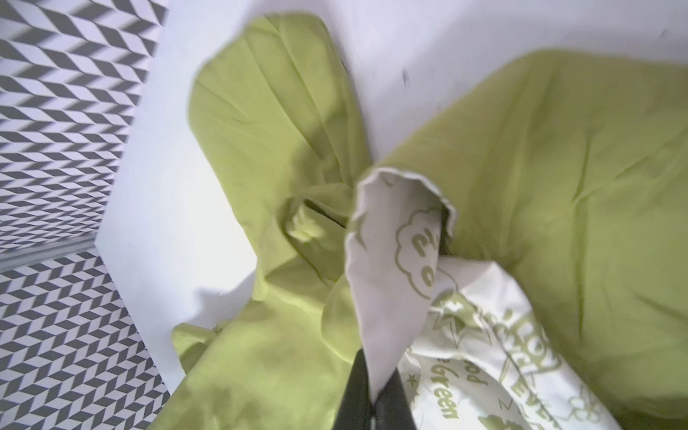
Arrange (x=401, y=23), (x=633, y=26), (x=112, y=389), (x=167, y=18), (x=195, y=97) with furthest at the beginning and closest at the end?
(x=112, y=389) > (x=167, y=18) > (x=195, y=97) > (x=401, y=23) > (x=633, y=26)

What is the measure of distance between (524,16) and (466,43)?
28mm

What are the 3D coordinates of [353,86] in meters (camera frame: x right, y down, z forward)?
(0.008, -0.091, 0.192)

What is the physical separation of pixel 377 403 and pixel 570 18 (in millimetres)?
176

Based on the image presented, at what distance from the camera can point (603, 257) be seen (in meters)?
0.124

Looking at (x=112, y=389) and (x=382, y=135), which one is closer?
(x=382, y=135)

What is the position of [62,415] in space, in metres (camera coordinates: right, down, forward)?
(-0.656, 0.435, 0.624)

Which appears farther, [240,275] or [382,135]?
[240,275]

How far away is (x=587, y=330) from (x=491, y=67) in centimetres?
14.8

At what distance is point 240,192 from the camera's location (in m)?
0.249

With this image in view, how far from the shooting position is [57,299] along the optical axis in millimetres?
685

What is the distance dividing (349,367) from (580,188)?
6.83 inches

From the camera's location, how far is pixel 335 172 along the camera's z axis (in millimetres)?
207

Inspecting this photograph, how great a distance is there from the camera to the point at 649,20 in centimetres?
10.3

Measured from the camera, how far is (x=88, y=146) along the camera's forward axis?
1.482ft

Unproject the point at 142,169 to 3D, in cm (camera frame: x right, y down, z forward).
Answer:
(-33.9, -7.1, 44.7)

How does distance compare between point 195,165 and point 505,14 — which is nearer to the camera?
point 505,14

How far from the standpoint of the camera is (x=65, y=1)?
28.1 cm

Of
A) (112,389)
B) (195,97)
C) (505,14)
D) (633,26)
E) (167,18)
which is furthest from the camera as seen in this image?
(112,389)

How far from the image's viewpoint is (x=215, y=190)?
0.332m

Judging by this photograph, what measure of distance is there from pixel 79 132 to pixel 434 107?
1.784 ft

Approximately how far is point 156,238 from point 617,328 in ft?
1.922

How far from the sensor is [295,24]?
0.182 meters
